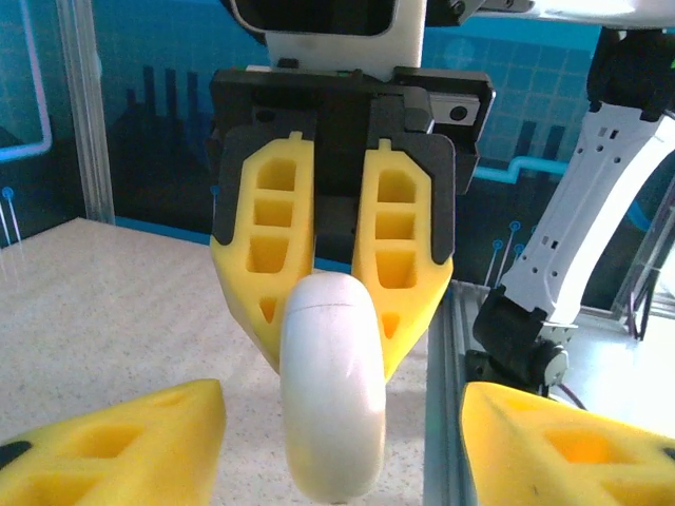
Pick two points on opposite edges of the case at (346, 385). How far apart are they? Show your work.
True span ≈ 1.9 cm
Opposite edges: (281, 391), (385, 382)
Apparent span = √((385 - 281)² + (391 - 382)²) = 104 px
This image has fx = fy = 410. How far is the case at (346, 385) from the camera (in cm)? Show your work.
Distance = focal length × true span / apparent span = 410 × 1.9 / 104 = 7.5 cm
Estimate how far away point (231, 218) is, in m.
0.11
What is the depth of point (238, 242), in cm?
10.7
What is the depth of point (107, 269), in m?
0.65
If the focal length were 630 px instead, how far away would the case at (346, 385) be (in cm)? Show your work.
Distance = focal length × true span / apparent span = 630 × 1.9 / 104 = 11.5 cm
